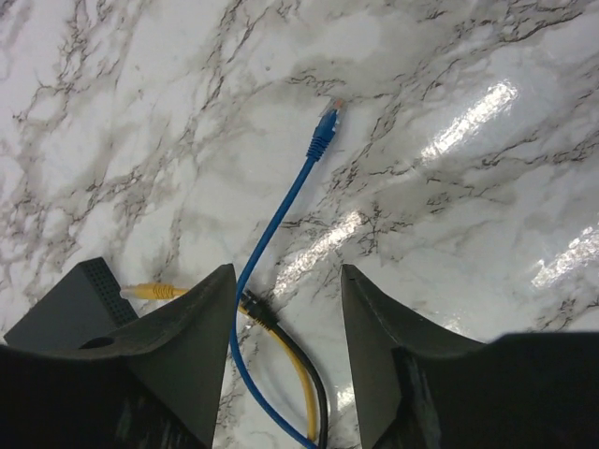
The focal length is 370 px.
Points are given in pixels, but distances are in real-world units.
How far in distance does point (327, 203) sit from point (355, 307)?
0.156 m

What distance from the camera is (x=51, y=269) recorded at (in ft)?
1.244

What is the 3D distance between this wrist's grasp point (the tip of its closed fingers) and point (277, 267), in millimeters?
133

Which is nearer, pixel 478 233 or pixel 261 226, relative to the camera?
pixel 478 233

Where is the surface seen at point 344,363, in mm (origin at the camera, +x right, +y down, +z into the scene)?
(32, 102, 272)

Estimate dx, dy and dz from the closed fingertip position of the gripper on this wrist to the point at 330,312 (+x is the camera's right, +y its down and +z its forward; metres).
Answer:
(0.027, 0.044, 0.122)

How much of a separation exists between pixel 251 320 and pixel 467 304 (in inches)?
6.38

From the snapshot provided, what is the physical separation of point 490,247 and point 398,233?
0.185 feet

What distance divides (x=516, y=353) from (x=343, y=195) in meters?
0.224

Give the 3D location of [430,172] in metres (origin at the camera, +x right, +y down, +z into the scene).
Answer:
(0.081, -0.034, 0.232)

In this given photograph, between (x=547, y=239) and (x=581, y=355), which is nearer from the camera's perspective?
(x=581, y=355)

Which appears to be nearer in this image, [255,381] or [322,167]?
[322,167]

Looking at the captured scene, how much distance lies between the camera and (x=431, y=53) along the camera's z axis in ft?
0.726

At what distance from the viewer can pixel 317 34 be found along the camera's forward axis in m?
0.245

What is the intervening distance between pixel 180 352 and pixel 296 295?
200mm

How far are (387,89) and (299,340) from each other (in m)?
0.190

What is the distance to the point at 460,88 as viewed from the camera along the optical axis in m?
0.219

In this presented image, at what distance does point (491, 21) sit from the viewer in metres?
0.208

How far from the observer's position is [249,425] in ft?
1.028

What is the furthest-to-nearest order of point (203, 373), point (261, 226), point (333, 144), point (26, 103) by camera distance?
point (26, 103) > point (261, 226) > point (333, 144) > point (203, 373)

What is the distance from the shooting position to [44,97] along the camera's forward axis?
348 millimetres

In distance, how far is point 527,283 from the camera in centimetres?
22.0

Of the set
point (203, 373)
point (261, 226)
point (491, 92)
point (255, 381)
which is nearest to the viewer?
point (203, 373)

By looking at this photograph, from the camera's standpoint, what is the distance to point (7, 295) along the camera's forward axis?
0.413 metres

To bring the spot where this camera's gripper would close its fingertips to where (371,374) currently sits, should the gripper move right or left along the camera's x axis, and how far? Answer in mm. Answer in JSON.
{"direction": "right", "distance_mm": 22}

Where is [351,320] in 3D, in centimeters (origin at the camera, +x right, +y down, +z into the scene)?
(1.6, 3.0, 11.7)

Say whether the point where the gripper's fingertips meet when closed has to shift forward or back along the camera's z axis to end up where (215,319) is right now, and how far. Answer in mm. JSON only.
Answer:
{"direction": "back", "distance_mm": 36}
